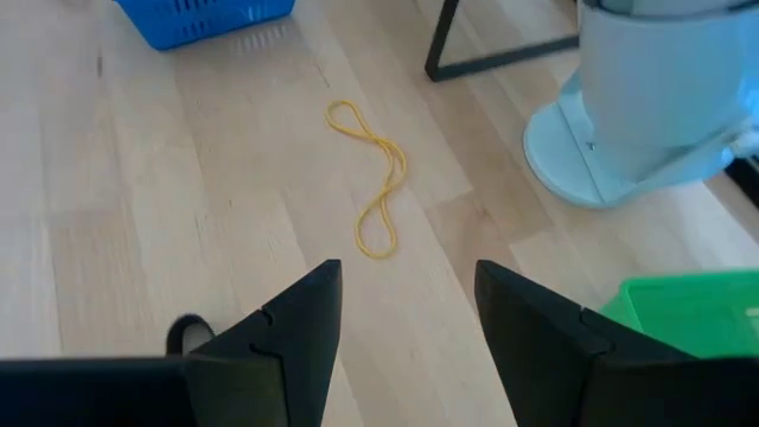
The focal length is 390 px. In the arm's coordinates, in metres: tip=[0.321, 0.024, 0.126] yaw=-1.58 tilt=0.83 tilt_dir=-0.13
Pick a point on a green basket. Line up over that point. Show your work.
Green basket: at (694, 310)
Spot straight below the gripper: (366, 347)
Offset right in the image ≈ 0.226 m
Offset up in the image ≈ 0.026 m
Image right, in the arm's axes = (cos(yaw), sin(yaw)) = (cos(-1.58), sin(-1.58)) = (-0.009, -1.000)
Image up, in the arm's axes = (-sin(yaw), cos(yaw)) = (1.000, -0.009)
Move = offset right · image right + offset up · image up = 0.226 · (-0.009, -1.000) + 0.026 · (1.000, -0.009) = (0.024, -0.226) m
Target = tip + move = (0.321, 0.024) + (0.024, -0.226) = (0.345, -0.202) m
Distance to move = √(0.024² + (-0.226)²) = 0.227 m
Already lined up (within 0.02 m)? 0.227 ≥ 0.02, so no
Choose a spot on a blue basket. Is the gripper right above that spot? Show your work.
Blue basket: at (174, 23)
Spot straight below the gripper: (366, 347)
Offset right in the image ≈ -0.154 m
Offset up in the image ≈ 0.231 m
Image right, in the arm's axes = (cos(yaw), sin(yaw)) = (cos(-1.58), sin(-1.58)) = (-0.009, -1.000)
Image up, in the arm's axes = (-sin(yaw), cos(yaw)) = (1.000, -0.009)
Move = offset right · image right + offset up · image up = -0.154 · (-0.009, -1.000) + 0.231 · (1.000, -0.009) = (0.232, 0.152) m
Target = tip + move = (0.321, 0.024) + (0.232, 0.152) = (0.553, 0.176) m
Distance to move = √(0.232² + 0.152²) = 0.277 m
Lined up (within 0.02 m)? 0.277 ≥ 0.02, so no
